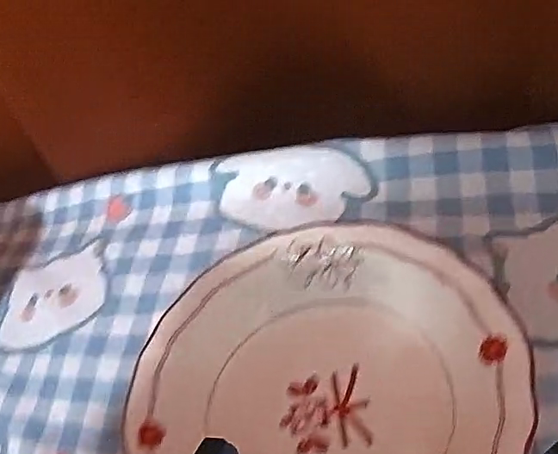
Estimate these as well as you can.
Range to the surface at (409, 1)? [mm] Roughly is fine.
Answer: 260
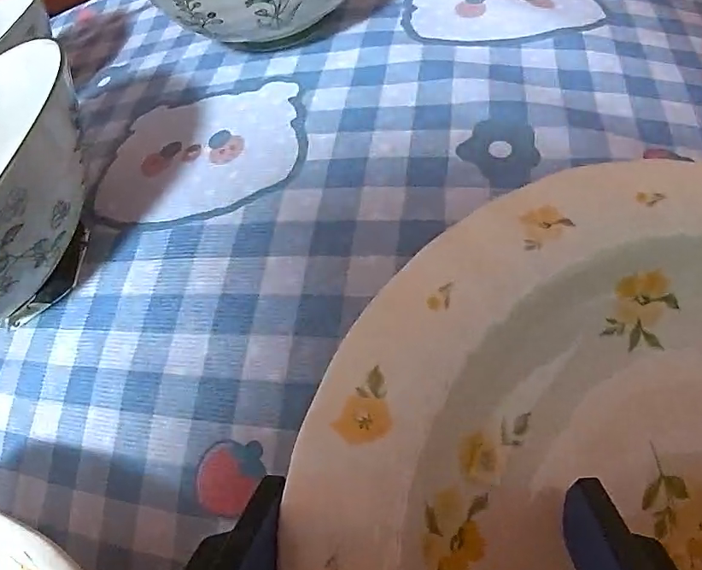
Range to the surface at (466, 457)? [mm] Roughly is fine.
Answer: 111
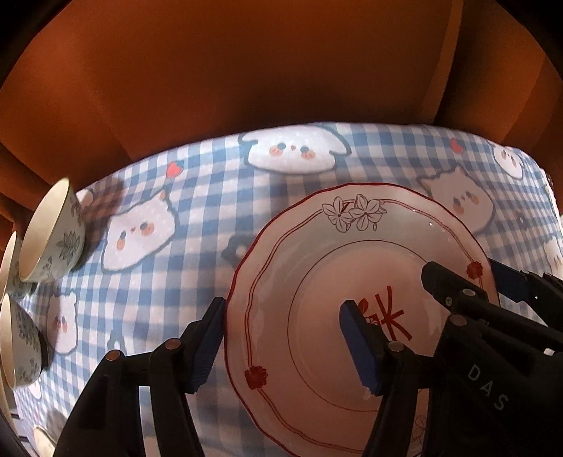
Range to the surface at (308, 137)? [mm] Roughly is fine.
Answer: 211
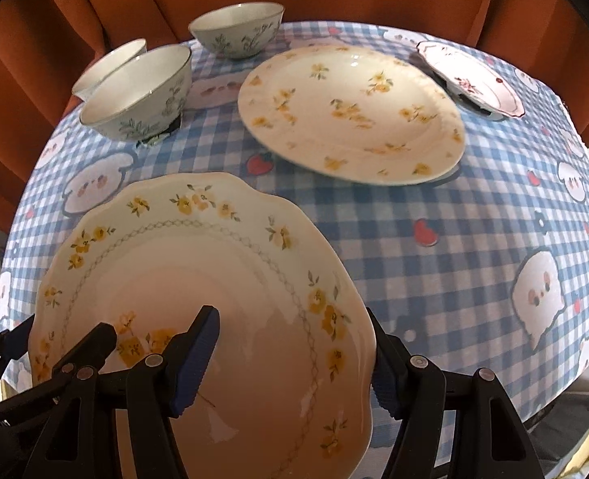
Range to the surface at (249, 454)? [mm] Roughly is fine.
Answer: 94
